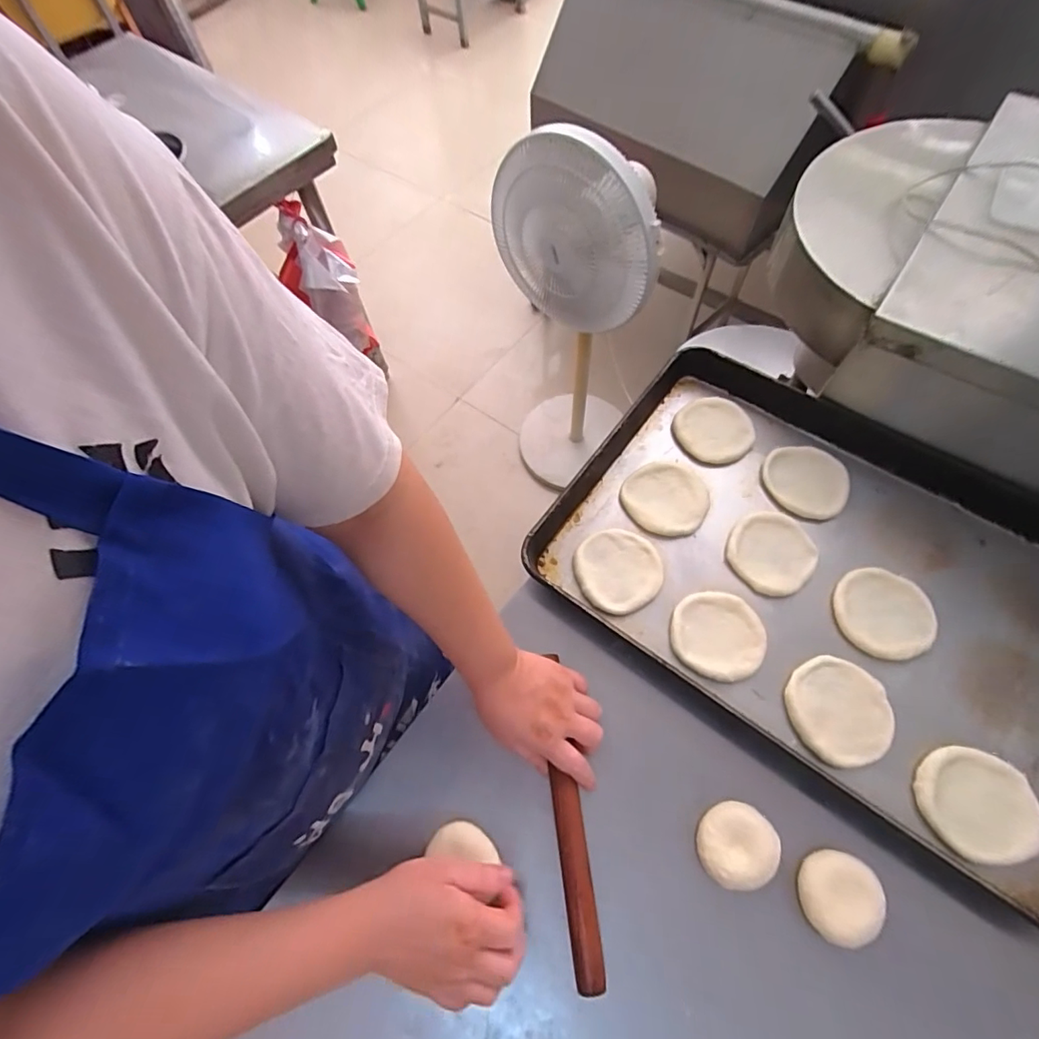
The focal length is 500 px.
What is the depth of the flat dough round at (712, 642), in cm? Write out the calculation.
Endpoints: (669, 637), (767, 637)
Physical span ≈ 10.7 cm
Apparent span = 767 - 669 = 98 px
Depth = focal length * physical span / apparent span = 500 * 10.7 / 98 = 54.6 cm
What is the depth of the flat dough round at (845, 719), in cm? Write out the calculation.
Endpoints: (838, 658), (838, 769)
Physical span ≈ 11.5 cm
Apparent span = 769 - 658 = 111 px
Depth = focal length * physical span / apparent span = 500 * 11.5 / 111 = 51.8 cm
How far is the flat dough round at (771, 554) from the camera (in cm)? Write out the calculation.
Endpoints: (725, 554), (818, 554)
Physical span ≈ 11.1 cm
Apparent span = 818 - 725 = 93 px
Depth = focal length * physical span / apparent span = 500 * 11.1 / 93 = 59.7 cm
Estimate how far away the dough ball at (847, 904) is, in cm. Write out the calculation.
Endpoints: (841, 851), (841, 947)
Physical span ≈ 8.6 cm
Apparent span = 947 - 851 = 96 px
Depth = focal length * physical span / apparent span = 500 * 8.6 / 96 = 44.8 cm
